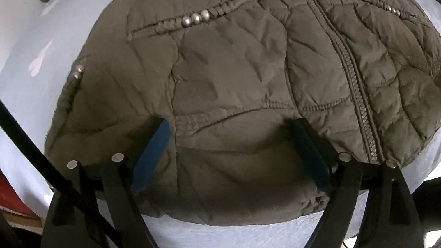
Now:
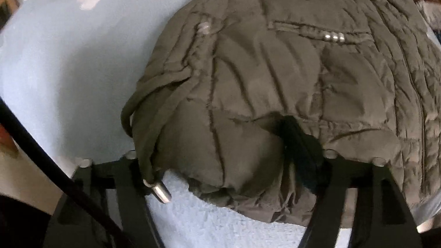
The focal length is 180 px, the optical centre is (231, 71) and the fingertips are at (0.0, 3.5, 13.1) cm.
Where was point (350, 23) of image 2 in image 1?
out of view
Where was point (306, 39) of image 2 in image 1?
[163, 35]
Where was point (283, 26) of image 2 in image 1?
[141, 33]
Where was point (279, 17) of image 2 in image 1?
[136, 25]
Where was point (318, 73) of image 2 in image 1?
[172, 65]
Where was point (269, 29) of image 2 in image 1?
[128, 41]
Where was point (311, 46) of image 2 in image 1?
[168, 40]
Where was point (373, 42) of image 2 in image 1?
[256, 1]
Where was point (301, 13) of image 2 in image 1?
[159, 11]
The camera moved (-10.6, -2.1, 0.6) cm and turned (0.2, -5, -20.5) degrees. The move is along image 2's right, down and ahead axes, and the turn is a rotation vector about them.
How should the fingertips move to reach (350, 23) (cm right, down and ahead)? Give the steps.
In image 1: out of view, so can't triangulate
Depth by eye: about 17.2 cm
Right of the camera: about 14.0 cm
Down from the camera: about -5.6 cm
From the fingertips = (right, down, depth) - fingertips = (14.0, -5.6, 17.2) - (0.0, 3.5, 13.1) = (14.0, -9.1, 4.1) cm
Between the fingers? no
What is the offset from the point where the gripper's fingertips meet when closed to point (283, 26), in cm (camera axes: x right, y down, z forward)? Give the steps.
In image 1: (141, 33)
Lens distortion: too large to triangulate
Depth by eye: about 15.8 cm
Right of the camera: about 4.8 cm
Down from the camera: about -4.1 cm
From the fingertips = (right, down, depth) - fingertips = (4.8, -4.1, 15.8) - (0.0, 3.5, 13.1) = (4.8, -7.6, 2.7) cm
Between the fingers? no
